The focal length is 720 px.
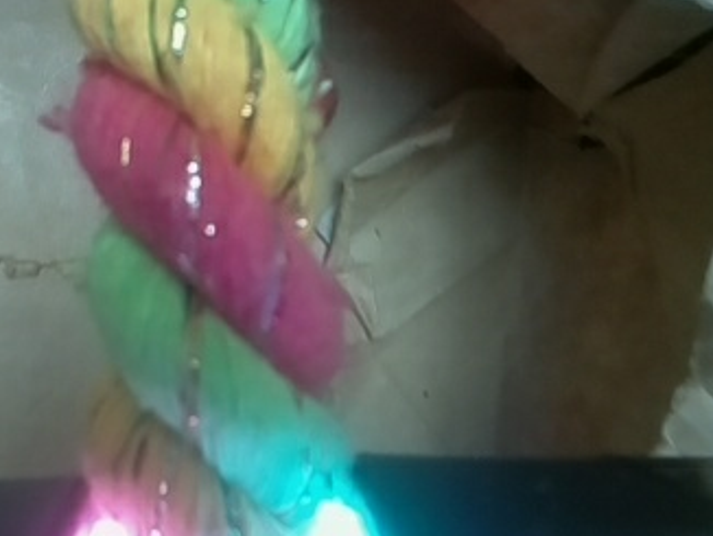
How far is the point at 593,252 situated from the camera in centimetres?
20.5

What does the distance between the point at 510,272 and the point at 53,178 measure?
0.414 feet

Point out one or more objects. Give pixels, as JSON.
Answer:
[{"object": "multicolored rope", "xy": [193, 235]}]

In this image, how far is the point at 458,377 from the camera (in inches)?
8.30

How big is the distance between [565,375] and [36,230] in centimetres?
14.8

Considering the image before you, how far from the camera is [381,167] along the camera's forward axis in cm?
19.5

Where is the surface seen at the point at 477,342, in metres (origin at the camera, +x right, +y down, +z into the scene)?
(0.034, 0.021, 0.212)

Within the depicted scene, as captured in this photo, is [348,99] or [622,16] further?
[348,99]

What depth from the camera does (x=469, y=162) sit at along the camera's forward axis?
205mm

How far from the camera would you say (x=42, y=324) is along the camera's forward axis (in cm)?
17.5

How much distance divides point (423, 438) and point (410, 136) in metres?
0.083

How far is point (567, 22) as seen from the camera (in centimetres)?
12.6

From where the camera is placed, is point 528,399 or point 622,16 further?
point 528,399

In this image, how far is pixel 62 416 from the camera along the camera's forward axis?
0.584 ft

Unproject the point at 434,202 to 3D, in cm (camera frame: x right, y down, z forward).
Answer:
(2.1, -1.8, 20.4)

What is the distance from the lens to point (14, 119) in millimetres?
169

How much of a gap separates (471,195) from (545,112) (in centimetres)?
2.9

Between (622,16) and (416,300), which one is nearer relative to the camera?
(622,16)
